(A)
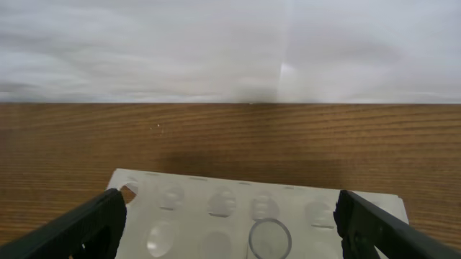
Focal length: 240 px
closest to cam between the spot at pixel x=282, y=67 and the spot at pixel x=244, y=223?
the spot at pixel x=244, y=223

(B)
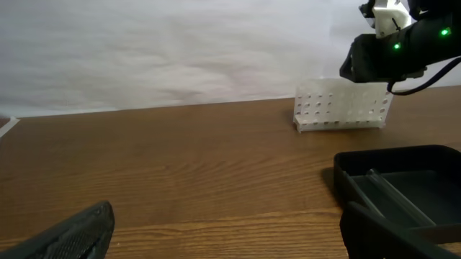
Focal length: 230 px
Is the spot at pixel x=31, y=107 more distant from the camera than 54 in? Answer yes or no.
no

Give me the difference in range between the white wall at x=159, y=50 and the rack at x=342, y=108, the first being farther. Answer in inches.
around 3.9 in

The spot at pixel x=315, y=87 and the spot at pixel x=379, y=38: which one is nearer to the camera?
the spot at pixel x=379, y=38

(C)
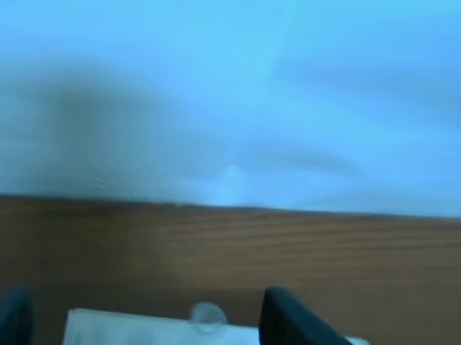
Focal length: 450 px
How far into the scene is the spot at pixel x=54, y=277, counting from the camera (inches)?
around 13.5 in

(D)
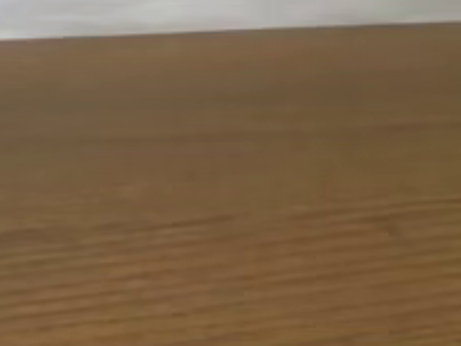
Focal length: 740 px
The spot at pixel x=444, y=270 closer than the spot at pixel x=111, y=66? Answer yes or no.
yes

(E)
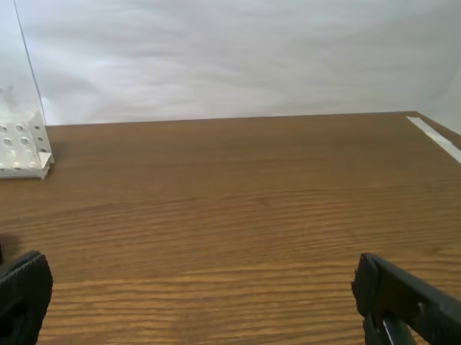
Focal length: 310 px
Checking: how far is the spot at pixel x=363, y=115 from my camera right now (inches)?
around 27.0 in

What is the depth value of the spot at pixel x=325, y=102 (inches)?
around 26.1 in

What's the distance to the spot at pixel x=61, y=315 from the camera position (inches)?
around 10.1 in

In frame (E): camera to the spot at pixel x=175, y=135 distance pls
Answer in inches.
around 22.1 in

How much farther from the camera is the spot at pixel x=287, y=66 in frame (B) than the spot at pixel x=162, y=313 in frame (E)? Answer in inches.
13.0 in

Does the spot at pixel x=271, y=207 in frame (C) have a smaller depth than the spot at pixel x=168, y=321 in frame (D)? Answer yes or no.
no

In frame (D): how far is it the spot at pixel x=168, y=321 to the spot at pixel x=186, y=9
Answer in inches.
around 13.3 in

